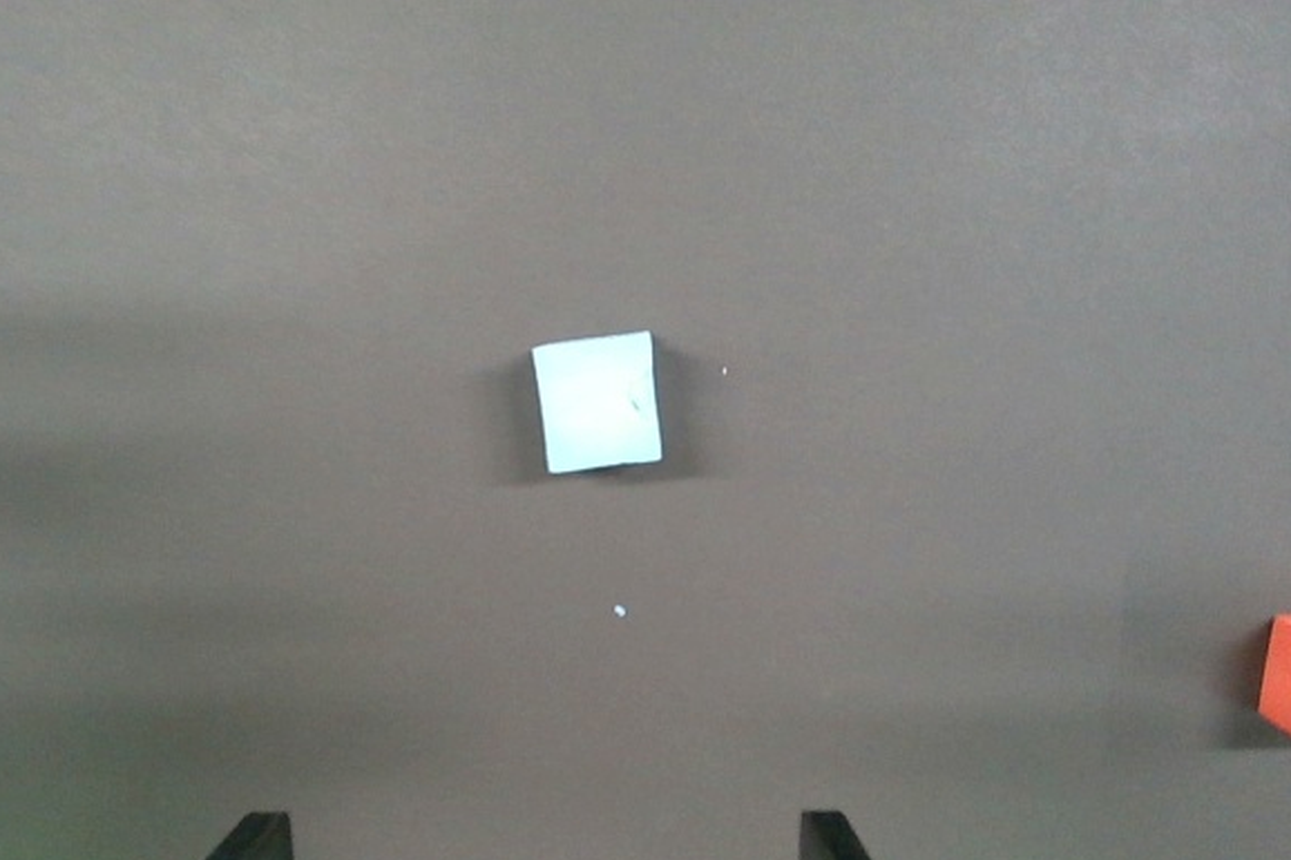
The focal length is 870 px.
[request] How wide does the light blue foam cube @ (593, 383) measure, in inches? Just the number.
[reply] 2
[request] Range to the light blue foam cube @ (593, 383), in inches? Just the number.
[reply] 16
